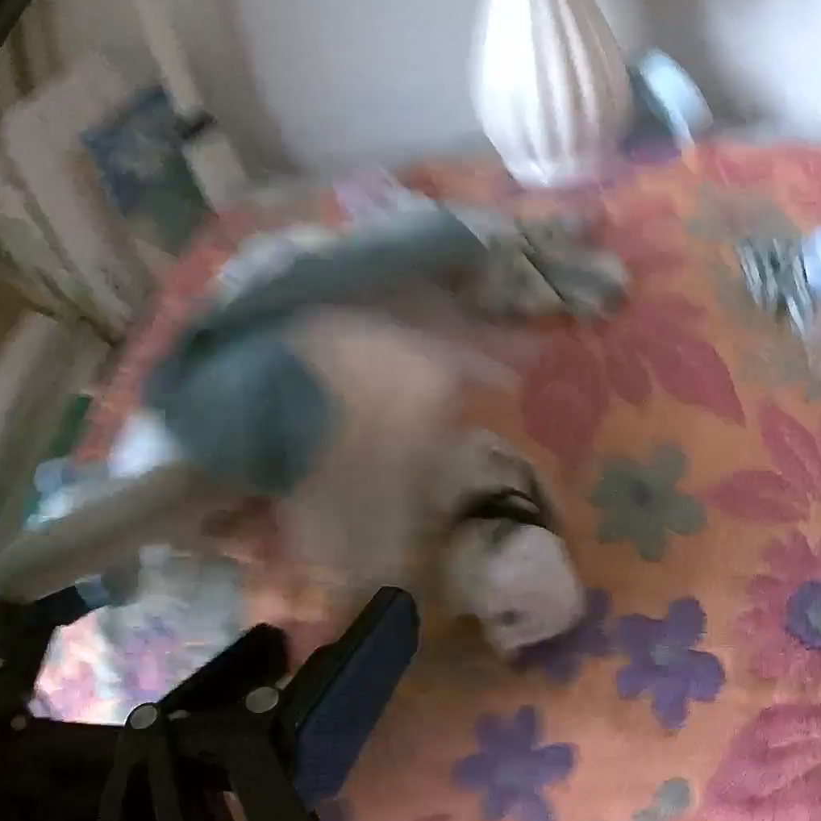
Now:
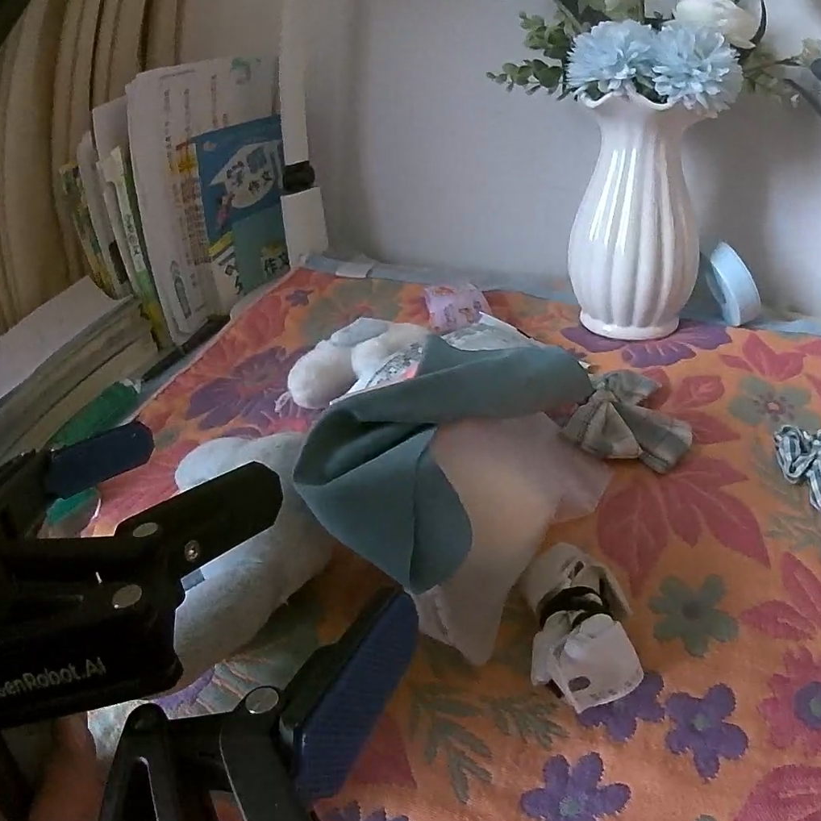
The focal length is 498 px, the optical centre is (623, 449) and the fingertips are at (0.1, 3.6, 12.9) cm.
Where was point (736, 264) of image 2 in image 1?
[674, 75]
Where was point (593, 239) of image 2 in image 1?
[494, 78]
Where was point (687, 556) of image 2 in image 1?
[634, 423]
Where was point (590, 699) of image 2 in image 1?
[521, 636]
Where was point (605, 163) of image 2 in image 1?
out of view
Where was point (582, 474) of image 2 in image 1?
[489, 340]
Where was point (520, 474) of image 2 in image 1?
[404, 352]
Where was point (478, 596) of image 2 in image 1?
[376, 518]
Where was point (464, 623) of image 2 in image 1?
[362, 552]
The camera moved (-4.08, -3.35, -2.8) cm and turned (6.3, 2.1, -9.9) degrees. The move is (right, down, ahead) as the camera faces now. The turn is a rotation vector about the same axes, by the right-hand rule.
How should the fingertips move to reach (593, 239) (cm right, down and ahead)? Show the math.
Match in image 1: (494, 78)
Lens distortion: too large to triangulate
Depth by eye ≈ 30.0 cm
Right of the camera ≈ -1.9 cm
Down from the camera ≈ -13.5 cm
From the fingertips = (right, down, depth) − fingertips = (-1.9, -13.5, 30.0) − (0.1, 3.6, 12.9) = (-2.0, -17.1, 17.1) cm
Is that point where the fingertips would close? no
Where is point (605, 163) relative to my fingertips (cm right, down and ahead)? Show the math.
Match in image 1: out of view, so can't triangulate
Depth by eye ≈ 28.2 cm
Right of the camera ≈ -1.2 cm
Down from the camera ≈ -18.5 cm
From the fingertips = (right, down, depth) − fingertips = (-1.2, -18.5, 28.2) − (0.1, 3.6, 12.9) = (-1.3, -22.1, 15.3) cm
Is that point where the fingertips would close? no
